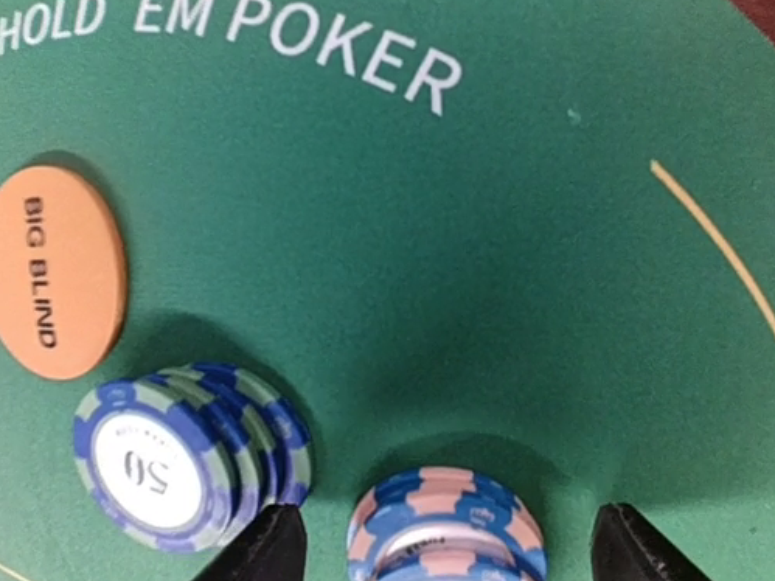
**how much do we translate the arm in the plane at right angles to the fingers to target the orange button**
8.8 centimeters to the left and 4.4 centimeters up in the end effector's frame.

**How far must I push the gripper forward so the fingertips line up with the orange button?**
2.4 centimeters forward.

